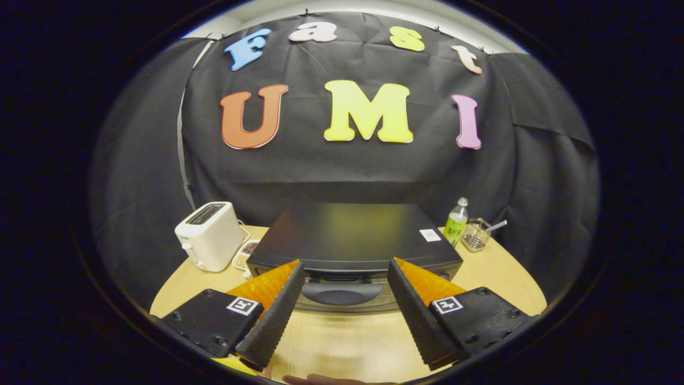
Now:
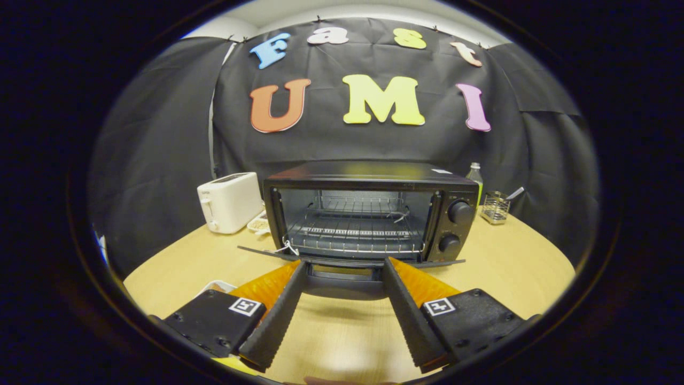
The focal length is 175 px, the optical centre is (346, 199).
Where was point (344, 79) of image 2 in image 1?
[326, 86]
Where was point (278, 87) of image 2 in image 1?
[251, 95]
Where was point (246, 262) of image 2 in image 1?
hidden
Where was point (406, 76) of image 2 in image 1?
[397, 84]
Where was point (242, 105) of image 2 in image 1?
[212, 115]
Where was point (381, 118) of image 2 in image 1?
[366, 135]
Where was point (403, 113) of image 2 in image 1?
[391, 129]
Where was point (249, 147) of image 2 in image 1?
[222, 165]
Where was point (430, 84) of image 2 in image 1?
[423, 94]
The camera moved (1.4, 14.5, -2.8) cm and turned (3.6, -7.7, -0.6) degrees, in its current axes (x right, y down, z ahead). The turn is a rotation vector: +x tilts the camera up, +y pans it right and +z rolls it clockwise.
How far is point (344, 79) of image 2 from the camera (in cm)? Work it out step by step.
Match in image 1: (326, 86)
Lens distortion: too large to triangulate
Depth by eye ≈ 60.3 cm
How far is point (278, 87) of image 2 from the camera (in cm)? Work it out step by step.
Match in image 1: (251, 95)
Lens distortion: too large to triangulate
Depth by eye ≈ 61.7 cm
